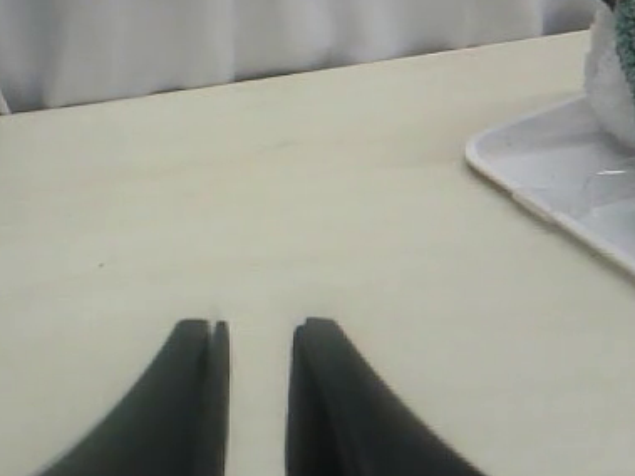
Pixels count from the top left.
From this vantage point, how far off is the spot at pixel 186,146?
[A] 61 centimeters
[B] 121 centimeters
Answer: A
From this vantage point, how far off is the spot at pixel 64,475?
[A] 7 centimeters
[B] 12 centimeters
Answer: A
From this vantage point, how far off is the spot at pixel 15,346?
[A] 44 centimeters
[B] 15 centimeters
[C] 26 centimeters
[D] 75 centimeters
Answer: A
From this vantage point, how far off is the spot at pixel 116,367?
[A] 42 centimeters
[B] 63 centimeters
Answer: A
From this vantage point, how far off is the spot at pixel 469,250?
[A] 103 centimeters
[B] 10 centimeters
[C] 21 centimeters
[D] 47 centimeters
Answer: D
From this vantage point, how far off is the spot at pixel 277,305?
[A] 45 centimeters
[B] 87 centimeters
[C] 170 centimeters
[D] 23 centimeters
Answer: A
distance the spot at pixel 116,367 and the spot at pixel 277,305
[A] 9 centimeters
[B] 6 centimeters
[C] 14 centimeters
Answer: A
